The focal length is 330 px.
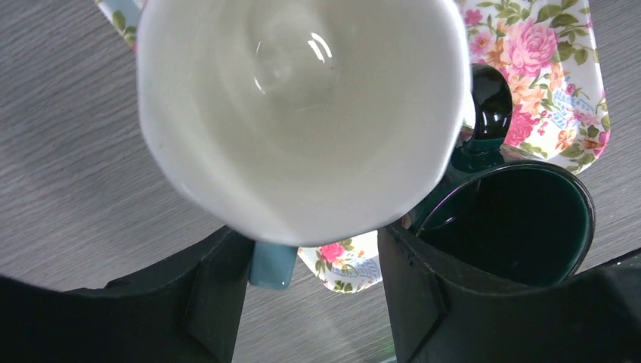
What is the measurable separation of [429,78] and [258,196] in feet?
0.181

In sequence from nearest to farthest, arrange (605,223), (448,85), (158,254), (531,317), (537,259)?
(531,317) < (448,85) < (537,259) < (158,254) < (605,223)

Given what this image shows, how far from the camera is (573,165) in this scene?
8.53 inches

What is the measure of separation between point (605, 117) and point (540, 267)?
116 mm

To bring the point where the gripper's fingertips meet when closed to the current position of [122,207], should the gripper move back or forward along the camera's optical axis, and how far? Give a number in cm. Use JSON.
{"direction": "forward", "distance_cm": 6.0}

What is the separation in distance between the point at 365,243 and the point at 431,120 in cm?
16.5

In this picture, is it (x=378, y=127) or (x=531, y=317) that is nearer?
(x=531, y=317)

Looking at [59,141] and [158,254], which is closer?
[59,141]

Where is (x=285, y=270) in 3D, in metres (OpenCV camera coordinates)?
(-0.013, 0.031, 0.118)

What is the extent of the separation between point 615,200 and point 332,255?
0.226 metres

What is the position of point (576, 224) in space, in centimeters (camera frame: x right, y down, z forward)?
(11.4, 1.8, 14.3)

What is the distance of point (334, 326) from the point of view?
275 millimetres

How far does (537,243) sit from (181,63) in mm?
174

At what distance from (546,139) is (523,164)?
4.59 inches

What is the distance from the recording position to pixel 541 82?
7.98 inches

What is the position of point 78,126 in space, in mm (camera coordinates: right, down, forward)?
(-140, -33, 186)

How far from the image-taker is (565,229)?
0.148 metres

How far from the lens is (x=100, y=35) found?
0.169 m

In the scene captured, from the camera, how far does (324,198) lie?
95 millimetres

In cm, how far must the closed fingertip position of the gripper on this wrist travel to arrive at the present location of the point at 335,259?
10.1

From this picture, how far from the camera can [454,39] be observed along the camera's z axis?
0.244ft

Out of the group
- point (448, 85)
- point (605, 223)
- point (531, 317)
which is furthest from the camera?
point (605, 223)

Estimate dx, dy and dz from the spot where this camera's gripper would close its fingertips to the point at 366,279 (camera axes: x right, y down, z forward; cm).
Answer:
(3.6, 5.2, 9.0)

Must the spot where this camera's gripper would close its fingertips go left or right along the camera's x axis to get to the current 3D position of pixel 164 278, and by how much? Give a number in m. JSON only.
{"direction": "left", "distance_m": 0.035}

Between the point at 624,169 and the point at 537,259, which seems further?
the point at 624,169

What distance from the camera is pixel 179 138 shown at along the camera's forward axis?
0.273ft

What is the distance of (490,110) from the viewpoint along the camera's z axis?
0.442 feet
